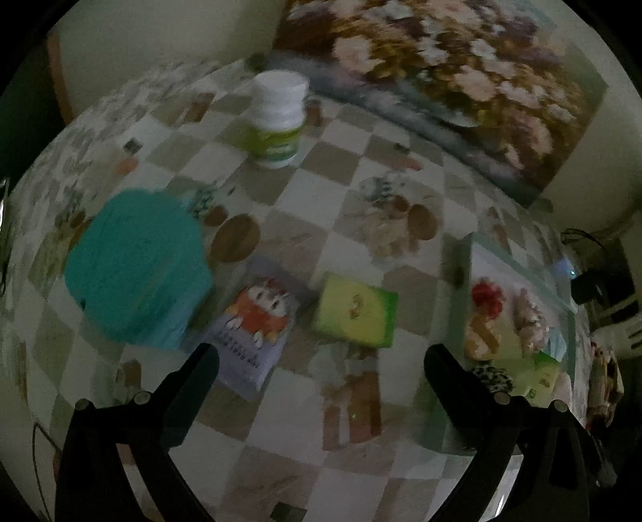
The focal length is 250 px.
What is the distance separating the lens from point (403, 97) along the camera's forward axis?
0.32 meters

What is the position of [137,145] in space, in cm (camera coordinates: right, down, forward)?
(-23.6, -16.8, 22.0)

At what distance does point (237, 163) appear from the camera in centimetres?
24.9

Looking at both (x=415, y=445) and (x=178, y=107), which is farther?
(x=178, y=107)

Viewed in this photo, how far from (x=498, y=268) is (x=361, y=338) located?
0.23m

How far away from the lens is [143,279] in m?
0.10

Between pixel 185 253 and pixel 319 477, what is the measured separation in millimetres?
184

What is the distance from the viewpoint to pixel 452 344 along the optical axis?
20.1cm

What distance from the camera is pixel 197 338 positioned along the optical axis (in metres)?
0.17

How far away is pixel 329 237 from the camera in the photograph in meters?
0.23

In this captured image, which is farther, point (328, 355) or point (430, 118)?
point (430, 118)

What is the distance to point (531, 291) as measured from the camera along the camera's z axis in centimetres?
26.6

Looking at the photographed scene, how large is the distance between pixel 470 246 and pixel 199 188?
0.969ft

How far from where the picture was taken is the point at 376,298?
191 millimetres

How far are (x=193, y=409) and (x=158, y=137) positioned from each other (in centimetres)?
32.9

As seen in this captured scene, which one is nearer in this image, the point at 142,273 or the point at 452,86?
the point at 142,273

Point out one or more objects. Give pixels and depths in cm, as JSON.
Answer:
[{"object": "tissue pack", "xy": [355, 315], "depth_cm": 18.2}, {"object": "table", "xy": [280, 433], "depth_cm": 15.6}, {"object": "teal cloth", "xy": [138, 269], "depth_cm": 9.8}, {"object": "tray", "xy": [515, 276], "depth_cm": 26.0}, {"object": "cartoon packet", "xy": [257, 321], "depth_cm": 17.1}]

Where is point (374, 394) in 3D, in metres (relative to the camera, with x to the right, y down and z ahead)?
(0.045, 0.098, 0.183)
